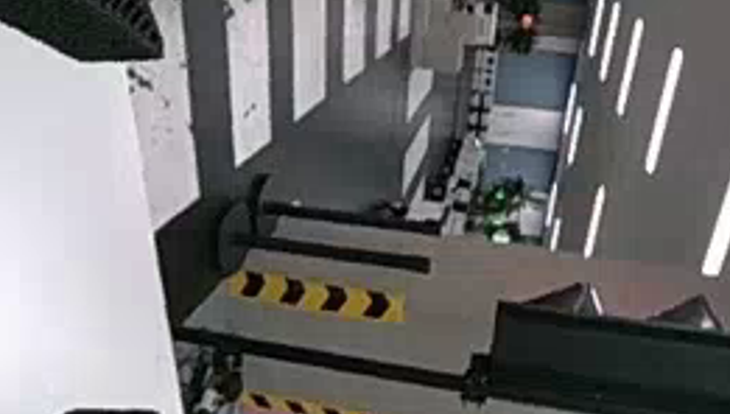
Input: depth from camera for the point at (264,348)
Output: Estimated at 1.83 meters.
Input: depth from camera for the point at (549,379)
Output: Estimated at 1.71 meters.
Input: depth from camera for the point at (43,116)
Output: Estimated at 0.51 meters.
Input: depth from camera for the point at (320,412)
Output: Estimated at 2.89 meters.
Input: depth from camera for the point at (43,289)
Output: Estimated at 0.53 meters.
